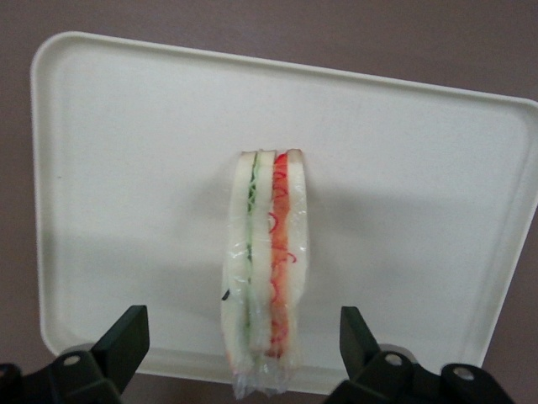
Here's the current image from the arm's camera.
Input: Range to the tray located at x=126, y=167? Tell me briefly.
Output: Looks like 25.0 centimeters.
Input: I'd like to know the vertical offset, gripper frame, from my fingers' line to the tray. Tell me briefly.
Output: Roughly 6.7 centimeters up.
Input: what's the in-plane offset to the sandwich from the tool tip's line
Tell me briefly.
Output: 0.9 centimeters right and 0.7 centimeters up should do it.
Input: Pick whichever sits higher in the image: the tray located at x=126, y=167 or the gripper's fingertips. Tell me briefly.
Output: In the image, the tray located at x=126, y=167 appears higher than the gripper's fingertips.
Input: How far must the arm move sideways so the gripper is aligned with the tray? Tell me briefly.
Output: About 9.9 centimeters left.
